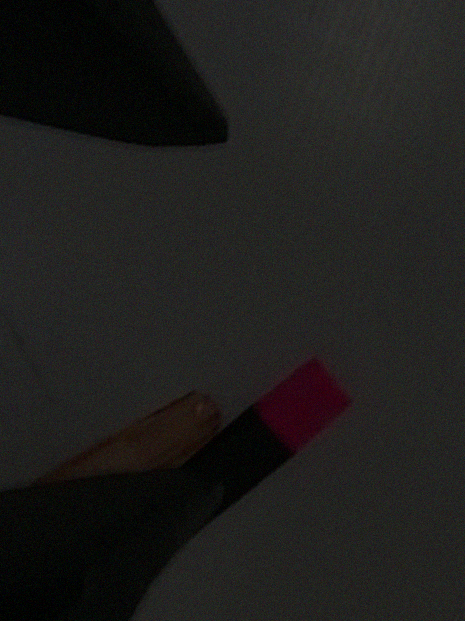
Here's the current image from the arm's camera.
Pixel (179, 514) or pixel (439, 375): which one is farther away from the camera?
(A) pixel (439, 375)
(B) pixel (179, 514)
(A) pixel (439, 375)
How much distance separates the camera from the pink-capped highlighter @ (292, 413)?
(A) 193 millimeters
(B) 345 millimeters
(B) 345 millimeters
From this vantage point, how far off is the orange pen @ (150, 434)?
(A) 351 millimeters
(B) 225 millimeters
(A) 351 millimeters
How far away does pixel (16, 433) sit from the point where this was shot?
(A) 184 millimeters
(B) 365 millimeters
(B) 365 millimeters
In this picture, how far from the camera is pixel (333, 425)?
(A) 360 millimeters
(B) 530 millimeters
(A) 360 millimeters
